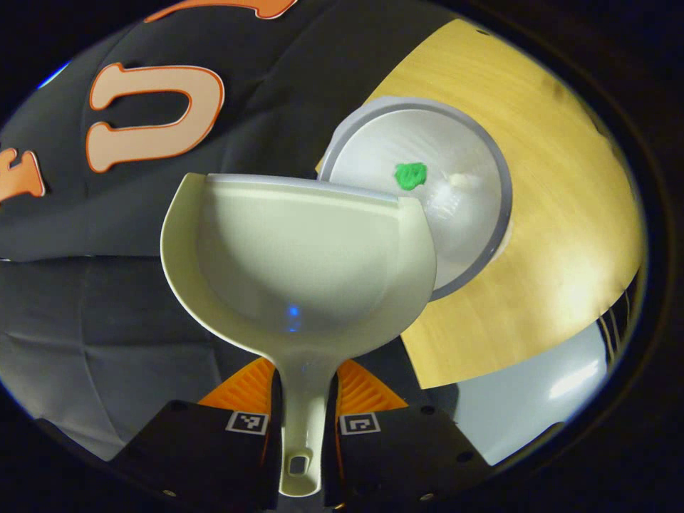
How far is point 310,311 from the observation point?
0.16m

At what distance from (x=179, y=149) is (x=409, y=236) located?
48.5 centimetres

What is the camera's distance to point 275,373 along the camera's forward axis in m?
0.10

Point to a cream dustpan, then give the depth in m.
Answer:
(301, 263), 0.163 m

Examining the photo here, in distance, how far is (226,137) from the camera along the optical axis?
1.241 feet

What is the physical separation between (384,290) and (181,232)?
159mm

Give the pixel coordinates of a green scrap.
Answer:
(410, 174)

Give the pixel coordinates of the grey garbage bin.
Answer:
[490,235]

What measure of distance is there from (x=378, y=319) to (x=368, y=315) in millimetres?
13

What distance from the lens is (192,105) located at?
26.8 centimetres

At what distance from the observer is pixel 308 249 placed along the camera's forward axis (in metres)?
0.17

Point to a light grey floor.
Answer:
[529, 406]

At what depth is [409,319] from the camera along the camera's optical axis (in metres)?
0.13

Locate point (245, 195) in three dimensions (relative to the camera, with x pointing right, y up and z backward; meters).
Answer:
(-0.073, 0.055, -0.160)

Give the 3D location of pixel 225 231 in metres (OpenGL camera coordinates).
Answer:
(-0.086, 0.022, -0.154)

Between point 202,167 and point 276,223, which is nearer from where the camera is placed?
point 276,223

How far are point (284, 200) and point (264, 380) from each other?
14.1 centimetres

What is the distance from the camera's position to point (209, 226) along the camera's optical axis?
0.15 metres

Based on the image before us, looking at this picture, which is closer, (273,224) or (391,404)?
(391,404)

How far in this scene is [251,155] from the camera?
1.500 ft

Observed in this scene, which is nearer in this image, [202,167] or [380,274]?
[380,274]
